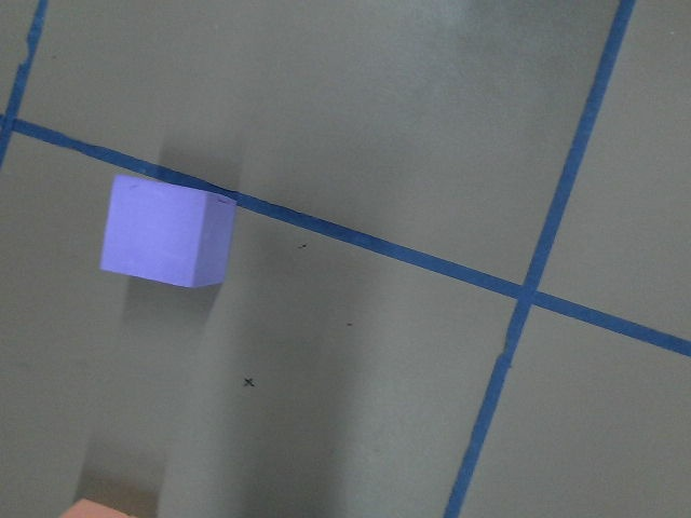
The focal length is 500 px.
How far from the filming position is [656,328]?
0.34m

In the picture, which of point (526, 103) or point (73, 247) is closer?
point (526, 103)

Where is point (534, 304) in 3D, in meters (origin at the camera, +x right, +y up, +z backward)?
(0.130, -0.033, -0.345)

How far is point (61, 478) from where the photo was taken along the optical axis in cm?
37.2

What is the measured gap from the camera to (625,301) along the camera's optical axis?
0.34 meters

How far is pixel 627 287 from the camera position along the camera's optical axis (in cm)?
34.1

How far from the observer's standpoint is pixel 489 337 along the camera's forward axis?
0.35 metres

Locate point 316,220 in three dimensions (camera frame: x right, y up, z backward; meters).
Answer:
(-0.021, 0.026, -0.355)

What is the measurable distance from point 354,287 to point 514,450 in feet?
0.52

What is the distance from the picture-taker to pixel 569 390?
345mm

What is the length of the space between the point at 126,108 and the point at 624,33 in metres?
0.35

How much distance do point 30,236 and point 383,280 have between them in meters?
0.26

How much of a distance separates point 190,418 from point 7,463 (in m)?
0.15

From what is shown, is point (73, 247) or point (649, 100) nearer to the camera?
point (649, 100)

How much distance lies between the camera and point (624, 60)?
0.34 metres

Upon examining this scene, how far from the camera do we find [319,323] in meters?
0.36

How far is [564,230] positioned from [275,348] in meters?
0.22

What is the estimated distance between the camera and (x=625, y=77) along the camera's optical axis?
33.8cm

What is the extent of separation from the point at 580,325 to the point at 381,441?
160 millimetres

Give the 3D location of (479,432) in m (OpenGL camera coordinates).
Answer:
(0.093, -0.123, -0.350)
